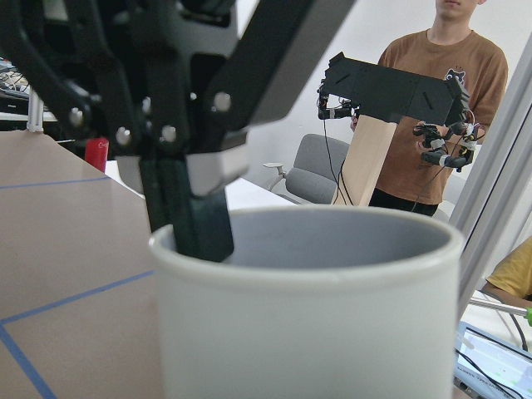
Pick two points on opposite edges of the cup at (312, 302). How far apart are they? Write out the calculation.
Actual size ≈ 8.1 cm
Opposite edges: (158, 302), (456, 302)
Apparent size = 456 − 158 = 298 px
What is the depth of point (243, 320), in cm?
8.4
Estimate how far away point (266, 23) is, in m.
0.087
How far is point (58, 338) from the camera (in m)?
0.466
